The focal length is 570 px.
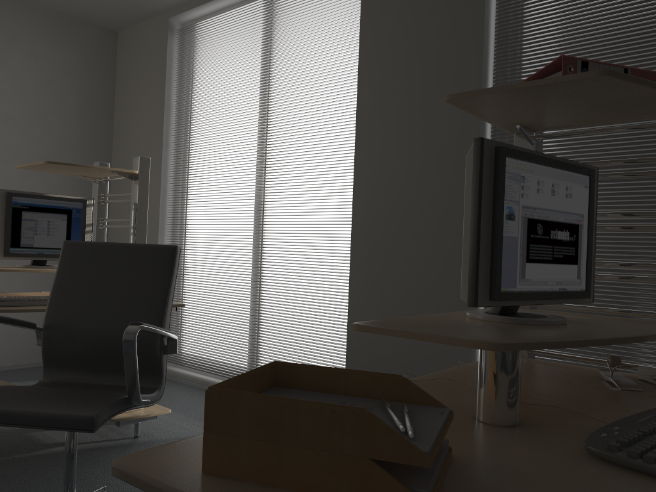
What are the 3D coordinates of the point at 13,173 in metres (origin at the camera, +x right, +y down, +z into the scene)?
(-2.52, -0.58, 4.55)

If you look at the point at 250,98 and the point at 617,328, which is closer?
the point at 617,328

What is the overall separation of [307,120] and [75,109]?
2.32 m

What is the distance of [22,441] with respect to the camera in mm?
2936

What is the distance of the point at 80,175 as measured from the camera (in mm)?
3544

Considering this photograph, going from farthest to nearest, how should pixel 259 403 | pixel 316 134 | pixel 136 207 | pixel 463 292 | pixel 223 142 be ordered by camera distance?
pixel 223 142
pixel 316 134
pixel 136 207
pixel 463 292
pixel 259 403

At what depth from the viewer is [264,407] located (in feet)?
2.44

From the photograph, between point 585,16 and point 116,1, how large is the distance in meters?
3.59

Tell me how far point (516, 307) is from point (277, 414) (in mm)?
935

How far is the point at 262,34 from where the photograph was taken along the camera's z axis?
4.08 meters

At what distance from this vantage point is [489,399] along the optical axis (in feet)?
3.47

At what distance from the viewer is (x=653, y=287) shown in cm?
242

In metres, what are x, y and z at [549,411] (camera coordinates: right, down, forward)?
(0.46, 0.34, 1.17)

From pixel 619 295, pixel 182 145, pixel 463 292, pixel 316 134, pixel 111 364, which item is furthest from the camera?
pixel 182 145

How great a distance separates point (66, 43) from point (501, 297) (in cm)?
481

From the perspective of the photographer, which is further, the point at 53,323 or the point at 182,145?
the point at 182,145

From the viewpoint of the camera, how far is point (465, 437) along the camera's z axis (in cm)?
97

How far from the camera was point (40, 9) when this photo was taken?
15.4 ft

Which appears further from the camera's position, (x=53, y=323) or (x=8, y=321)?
(x=53, y=323)

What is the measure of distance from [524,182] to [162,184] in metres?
3.84

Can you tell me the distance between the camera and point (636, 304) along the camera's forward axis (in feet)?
8.05

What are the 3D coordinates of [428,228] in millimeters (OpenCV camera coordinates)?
(541, -95, 3049)

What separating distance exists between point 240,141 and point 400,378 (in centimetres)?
367
